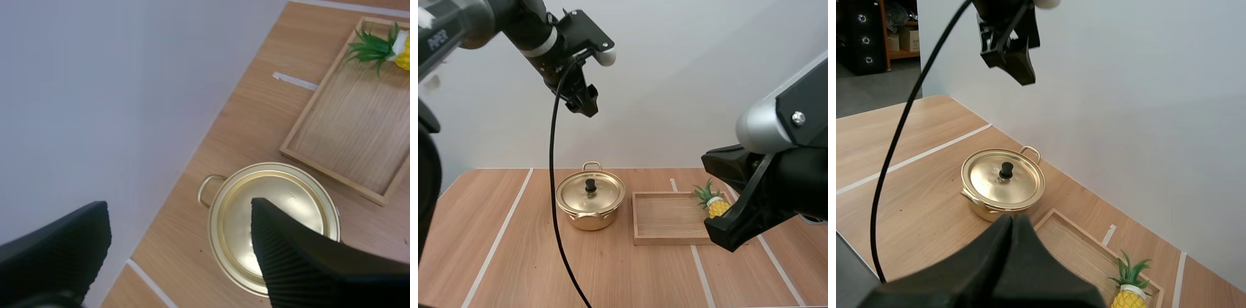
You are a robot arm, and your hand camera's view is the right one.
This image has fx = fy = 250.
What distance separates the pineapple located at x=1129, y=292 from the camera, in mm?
398mm.
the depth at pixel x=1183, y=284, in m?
0.504m.
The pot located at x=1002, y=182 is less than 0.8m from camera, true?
Yes.
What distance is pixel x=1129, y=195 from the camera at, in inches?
23.4in.
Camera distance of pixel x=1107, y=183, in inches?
24.2in.
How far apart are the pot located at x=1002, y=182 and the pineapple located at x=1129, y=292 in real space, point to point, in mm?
293mm.
